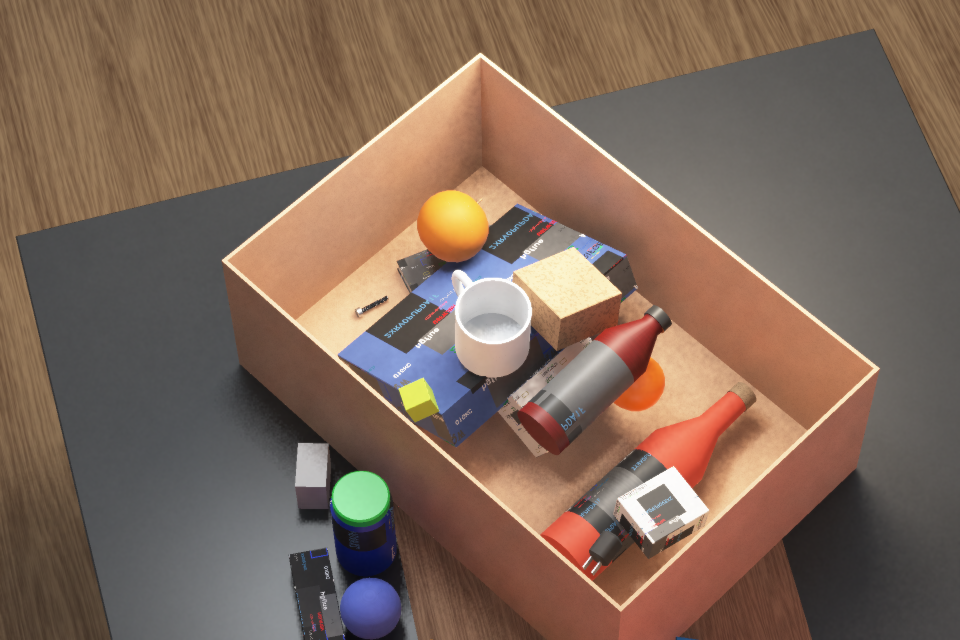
distance from camera to the ball near <370, 608> in metres?
=> 2.81
distance from camera to the box near <661, 512> in metres?
=> 2.81
distance from camera to the surface at <724, 333> in metres?
=> 2.99
distance from camera to the surface at <846, 462> in metres?
=> 2.92
distance from camera to the bottle near <639, 468> in metres?
=> 2.88
distance from camera to the surface at <323, 95> in metres?
=> 4.07
What is the distance between the ball near <370, 608> and the box near <661, 512>, measured point to point in metres?
=> 0.33
Depth of the surface at <367, 167> from the viewer in metres?
=> 2.97
